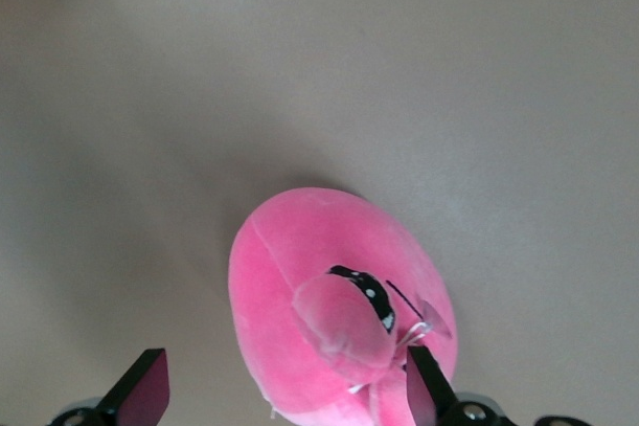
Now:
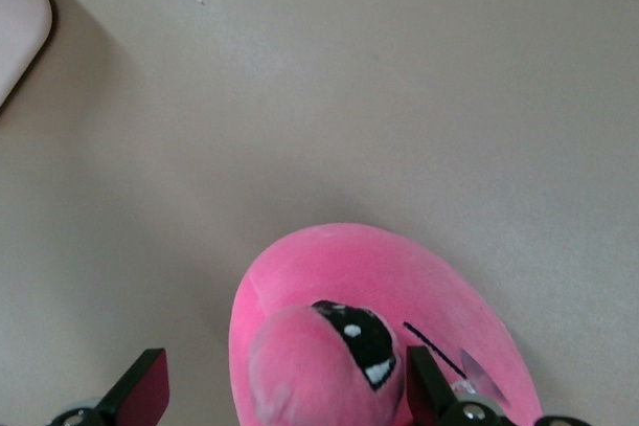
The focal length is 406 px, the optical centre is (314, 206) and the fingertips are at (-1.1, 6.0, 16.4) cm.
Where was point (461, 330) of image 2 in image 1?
[420, 285]
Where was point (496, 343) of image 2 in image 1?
[439, 293]
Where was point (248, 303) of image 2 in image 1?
[258, 255]
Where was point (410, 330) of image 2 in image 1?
[390, 286]
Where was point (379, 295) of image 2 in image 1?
[369, 259]
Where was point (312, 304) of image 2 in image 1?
[330, 268]
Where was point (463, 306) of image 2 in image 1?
[421, 266]
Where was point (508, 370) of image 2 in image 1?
[445, 311]
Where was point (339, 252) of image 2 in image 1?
[338, 222]
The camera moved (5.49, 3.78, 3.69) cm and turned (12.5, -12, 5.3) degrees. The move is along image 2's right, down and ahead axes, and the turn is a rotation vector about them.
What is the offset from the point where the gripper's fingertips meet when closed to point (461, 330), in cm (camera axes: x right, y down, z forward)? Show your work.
In image 1: (420, 285)
Lens distortion: small
Without the rotation = (420, 285) rotated by (-12.5, 12, -5.3) degrees = (542, 378)
Shift in x = 542 - 461 = 81 px
Pixels from centre = 542 - 314 = 228 px
Depth = (focal length · move right - pixels from centre · move ahead) / shift = (406 · 5.49 - 228 · 3.69) / 81 = (2228.94 - 841.32) / 81 = 1387.62 / 81 = 17.1 cm
Right of the camera = (x - centre x) · depth / focal length = (461 - 314) · 17.1 / 406 = 6.2 cm
Down from the camera = (y - centre y) · depth / focal length = (330 - 206) · 17.1 / 406 = 5.2 cm
Offset = (right, down, depth) - fingertips = (6.2, 5.2, 17.1) - (-1.1, 6.0, 16.4) = (7.3, -0.8, 0.7) cm
Between the fingers? no
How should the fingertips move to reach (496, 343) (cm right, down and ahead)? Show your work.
In image 1: (439, 293)
Lens distortion: small
Without the rotation = (439, 293) rotated by (-12.5, 12, -5.3) degrees = (568, 387)
Shift in x = 568 - 496 = 72 px
Pixels from centre = 568 - 314 = 254 px
Depth = (focal length · move right - pixels from centre · move ahead) / shift = (406 · 5.49 - 254 · 3.69) / 72 = (2228.94 - 937.26) / 72 = 1291.68 / 72 = 17.9 cm
Right of the camera = (x - centre x) · depth / focal length = (496 - 314) · 17.9 / 406 = 8.0 cm
Down from the camera = (y - centre y) · depth / focal length = (343 - 206) · 17.9 / 406 = 6.0 cm
Offset = (right, down, depth) - fingertips = (8.0, 6.0, 17.9) - (-1.1, 6.0, 16.4) = (9.1, 0.0, 1.5) cm
Between the fingers? no
